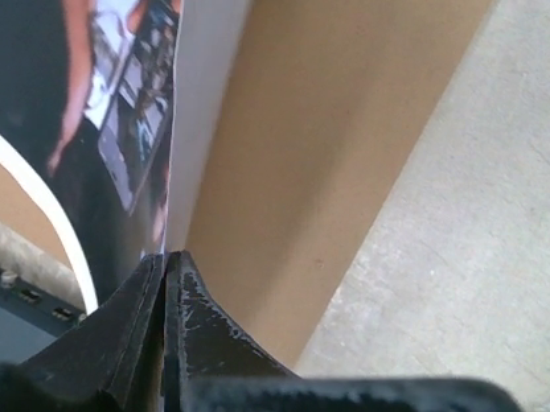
(1) How far does the camera sit from point (x=95, y=127)? Reply in plain English.
Solution: Looking through the camera, point (x=95, y=127) is about 0.359 m away.
(2) How far into the scene is point (x=388, y=174), counting from the camera? Reply in plain English.
Solution: Along the camera's viewing axis, point (x=388, y=174) is 0.318 m out.
(3) How far away does point (x=48, y=299) sit from the point where this was shot? Reply in plain English.
Solution: Seen from the camera, point (x=48, y=299) lies at a depth of 0.390 m.
